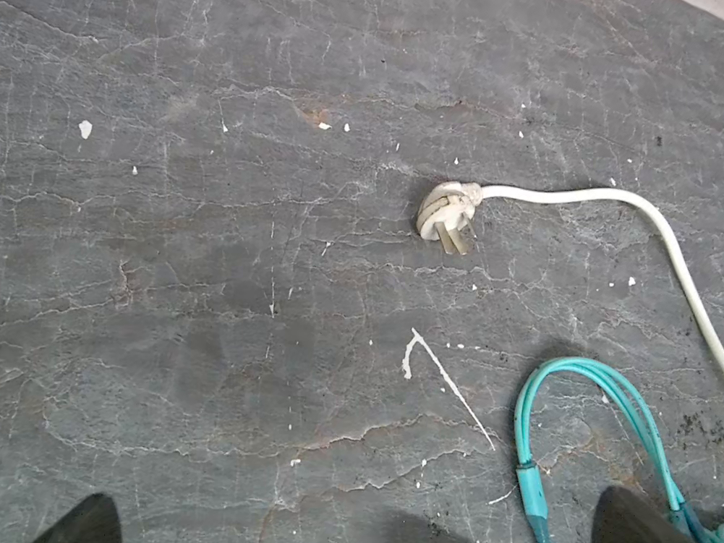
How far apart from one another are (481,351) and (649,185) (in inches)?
7.38

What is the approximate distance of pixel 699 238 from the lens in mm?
340

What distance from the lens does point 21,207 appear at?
233 millimetres

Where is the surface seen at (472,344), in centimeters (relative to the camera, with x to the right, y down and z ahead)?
(6.1, 3.7, 26.9)

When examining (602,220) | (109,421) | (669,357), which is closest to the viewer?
(109,421)

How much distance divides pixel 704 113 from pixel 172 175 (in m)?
0.408

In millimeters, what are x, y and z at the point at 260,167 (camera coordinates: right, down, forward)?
(-58, -56, 272)

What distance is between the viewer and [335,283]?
0.260m

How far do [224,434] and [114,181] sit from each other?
0.434ft

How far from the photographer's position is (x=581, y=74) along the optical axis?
367mm

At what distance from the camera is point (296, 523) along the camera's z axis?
218 mm

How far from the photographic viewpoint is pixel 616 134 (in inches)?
13.99

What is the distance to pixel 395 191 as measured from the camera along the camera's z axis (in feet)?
0.949

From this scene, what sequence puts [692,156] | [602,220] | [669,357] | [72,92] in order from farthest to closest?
[692,156], [602,220], [669,357], [72,92]

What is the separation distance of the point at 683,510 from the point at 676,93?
294 mm

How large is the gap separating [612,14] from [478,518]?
38.9cm

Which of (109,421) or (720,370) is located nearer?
(109,421)

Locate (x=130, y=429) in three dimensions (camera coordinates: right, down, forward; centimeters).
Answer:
(-10.1, 6.4, 21.4)

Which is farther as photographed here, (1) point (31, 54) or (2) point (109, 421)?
(1) point (31, 54)

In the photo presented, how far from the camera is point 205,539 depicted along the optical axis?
208 millimetres

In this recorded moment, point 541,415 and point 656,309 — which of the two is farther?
point 656,309

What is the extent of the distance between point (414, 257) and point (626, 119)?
0.214 m

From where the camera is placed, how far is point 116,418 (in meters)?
0.214
